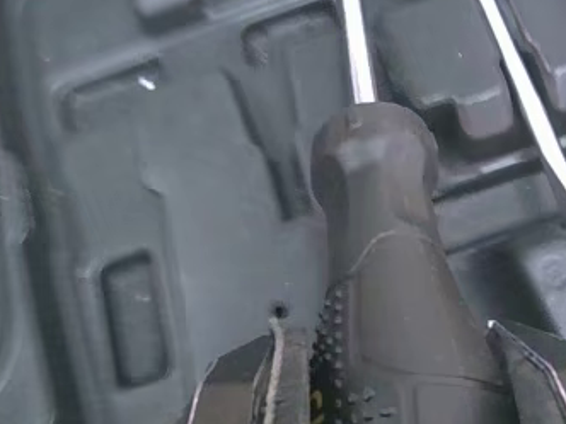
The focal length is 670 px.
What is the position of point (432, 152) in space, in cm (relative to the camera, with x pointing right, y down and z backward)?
(2.3, -0.9, -10.5)

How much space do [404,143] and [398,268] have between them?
23mm

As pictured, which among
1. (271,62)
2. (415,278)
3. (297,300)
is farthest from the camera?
(271,62)

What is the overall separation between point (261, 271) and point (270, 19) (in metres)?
0.07

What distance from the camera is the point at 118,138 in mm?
161

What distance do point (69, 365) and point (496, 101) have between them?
0.334ft

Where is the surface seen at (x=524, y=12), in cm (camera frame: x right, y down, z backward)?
(5.0, -4.1, -13.8)

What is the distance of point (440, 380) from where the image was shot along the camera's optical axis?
0.252 ft

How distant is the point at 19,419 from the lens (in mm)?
133

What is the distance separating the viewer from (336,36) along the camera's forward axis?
148 millimetres

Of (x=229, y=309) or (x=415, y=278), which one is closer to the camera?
(x=415, y=278)

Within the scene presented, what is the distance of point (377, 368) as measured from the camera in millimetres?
80

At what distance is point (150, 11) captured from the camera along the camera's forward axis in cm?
16.8

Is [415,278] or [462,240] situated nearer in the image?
[415,278]

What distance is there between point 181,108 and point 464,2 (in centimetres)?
6.5

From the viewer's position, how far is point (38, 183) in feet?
0.52

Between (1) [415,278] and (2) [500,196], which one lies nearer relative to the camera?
(1) [415,278]

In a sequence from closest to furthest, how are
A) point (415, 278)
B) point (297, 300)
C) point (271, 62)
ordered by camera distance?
1. point (415, 278)
2. point (297, 300)
3. point (271, 62)

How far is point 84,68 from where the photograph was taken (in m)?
0.17

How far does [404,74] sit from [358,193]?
0.05 meters

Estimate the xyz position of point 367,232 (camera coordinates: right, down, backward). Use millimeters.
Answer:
(12, 3, -94)

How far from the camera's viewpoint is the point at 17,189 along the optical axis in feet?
0.50
